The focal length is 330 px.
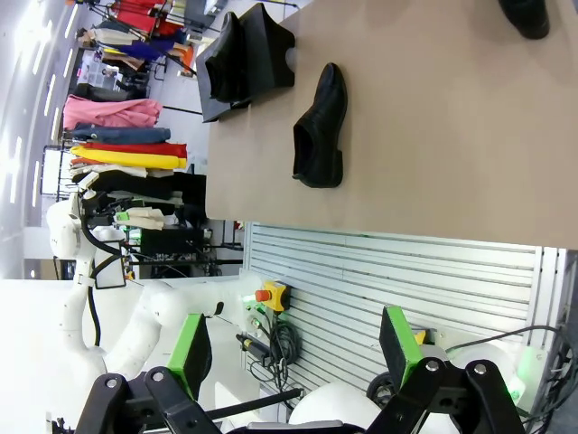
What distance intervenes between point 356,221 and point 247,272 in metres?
0.67

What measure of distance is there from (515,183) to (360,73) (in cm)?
38.2

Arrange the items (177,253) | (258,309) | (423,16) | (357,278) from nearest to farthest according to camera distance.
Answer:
(423,16) → (357,278) → (258,309) → (177,253)

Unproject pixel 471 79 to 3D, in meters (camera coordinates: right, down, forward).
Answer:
(0.289, -0.228, 0.428)

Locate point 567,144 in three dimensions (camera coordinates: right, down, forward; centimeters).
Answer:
(37.3, -10.6, 31.5)

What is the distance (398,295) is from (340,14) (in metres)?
0.66

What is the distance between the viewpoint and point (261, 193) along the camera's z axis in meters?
0.91

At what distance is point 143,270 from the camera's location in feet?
11.73

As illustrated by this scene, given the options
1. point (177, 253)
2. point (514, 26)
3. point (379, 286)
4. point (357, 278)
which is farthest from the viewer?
point (177, 253)

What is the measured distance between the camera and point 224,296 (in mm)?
1037

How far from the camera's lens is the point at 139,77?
5.41 metres

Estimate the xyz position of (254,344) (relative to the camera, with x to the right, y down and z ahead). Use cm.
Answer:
(-12.5, 43.7, 113.9)

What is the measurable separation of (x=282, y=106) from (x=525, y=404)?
0.89 metres

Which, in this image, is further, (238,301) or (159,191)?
(159,191)

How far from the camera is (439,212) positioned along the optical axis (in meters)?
0.49

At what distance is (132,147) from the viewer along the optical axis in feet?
6.21

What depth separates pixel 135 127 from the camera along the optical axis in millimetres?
1968

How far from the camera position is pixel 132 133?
1.90 m

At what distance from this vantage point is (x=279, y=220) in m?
0.84

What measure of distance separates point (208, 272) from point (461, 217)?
3.12 metres

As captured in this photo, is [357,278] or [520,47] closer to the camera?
[520,47]

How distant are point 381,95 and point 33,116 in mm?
5367

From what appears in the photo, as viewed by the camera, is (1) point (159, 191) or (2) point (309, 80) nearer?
(2) point (309, 80)
